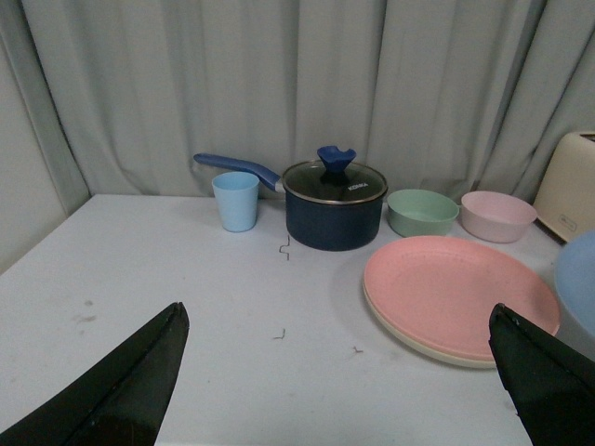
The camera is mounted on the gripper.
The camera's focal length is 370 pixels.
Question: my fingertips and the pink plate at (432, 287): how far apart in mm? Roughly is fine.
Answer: About 435 mm

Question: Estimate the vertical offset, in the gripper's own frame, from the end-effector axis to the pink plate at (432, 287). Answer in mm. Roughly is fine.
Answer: Down: 248 mm

